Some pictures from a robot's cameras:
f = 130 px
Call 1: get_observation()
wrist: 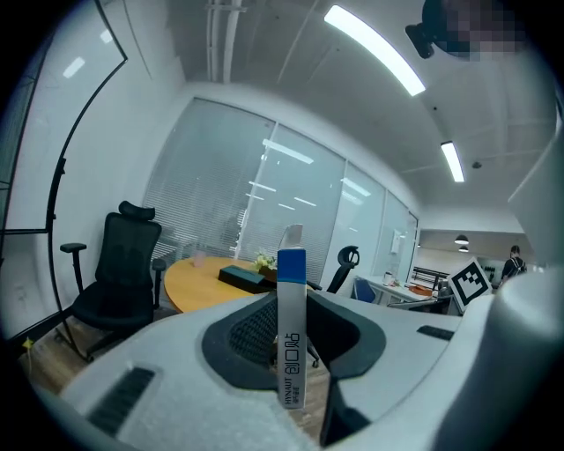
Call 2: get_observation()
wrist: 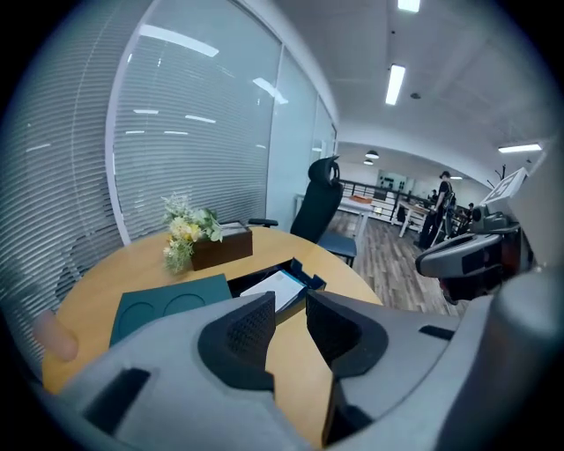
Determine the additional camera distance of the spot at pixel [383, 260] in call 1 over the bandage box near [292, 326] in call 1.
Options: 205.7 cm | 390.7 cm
205.7 cm

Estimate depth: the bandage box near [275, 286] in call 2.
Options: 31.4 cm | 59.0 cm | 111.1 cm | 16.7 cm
31.4 cm

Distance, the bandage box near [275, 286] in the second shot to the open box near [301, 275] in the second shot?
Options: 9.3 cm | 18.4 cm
9.3 cm

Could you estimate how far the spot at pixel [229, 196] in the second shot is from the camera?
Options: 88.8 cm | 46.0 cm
88.8 cm

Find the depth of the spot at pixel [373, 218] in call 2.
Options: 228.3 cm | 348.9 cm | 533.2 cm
348.9 cm

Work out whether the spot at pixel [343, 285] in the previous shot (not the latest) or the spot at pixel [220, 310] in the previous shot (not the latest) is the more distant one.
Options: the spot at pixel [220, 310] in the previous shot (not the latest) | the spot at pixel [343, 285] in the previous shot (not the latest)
the spot at pixel [343, 285] in the previous shot (not the latest)

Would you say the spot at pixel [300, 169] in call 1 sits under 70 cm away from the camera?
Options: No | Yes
No

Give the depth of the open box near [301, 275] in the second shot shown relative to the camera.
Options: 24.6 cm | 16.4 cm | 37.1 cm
37.1 cm

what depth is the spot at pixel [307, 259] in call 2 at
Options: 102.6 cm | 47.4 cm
47.4 cm

